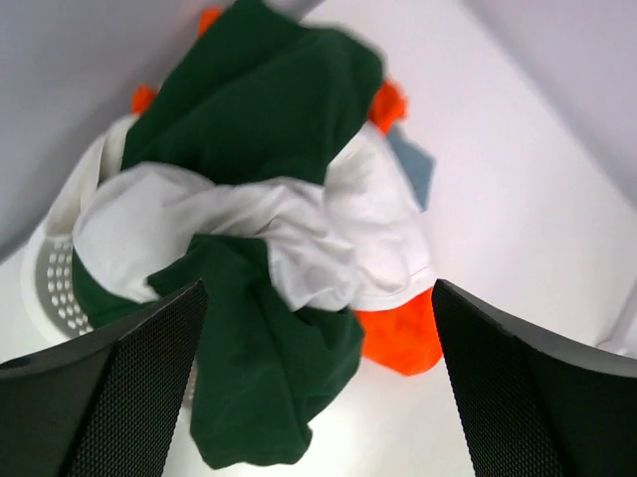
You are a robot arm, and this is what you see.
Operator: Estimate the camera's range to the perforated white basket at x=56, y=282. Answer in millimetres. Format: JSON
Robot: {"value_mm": 308}
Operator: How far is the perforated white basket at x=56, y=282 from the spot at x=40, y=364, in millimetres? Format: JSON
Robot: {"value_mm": 283}
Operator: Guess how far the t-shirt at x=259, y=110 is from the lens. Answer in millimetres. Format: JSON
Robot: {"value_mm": 302}
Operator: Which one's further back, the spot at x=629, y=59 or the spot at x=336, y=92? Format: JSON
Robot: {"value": "spot at x=629, y=59"}
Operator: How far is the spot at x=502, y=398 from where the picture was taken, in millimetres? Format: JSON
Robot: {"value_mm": 91}
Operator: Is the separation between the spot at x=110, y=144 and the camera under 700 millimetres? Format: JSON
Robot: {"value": true}
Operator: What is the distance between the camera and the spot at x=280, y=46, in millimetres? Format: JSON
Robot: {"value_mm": 336}
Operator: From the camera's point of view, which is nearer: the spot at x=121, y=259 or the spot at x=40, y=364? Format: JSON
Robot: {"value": "spot at x=40, y=364"}
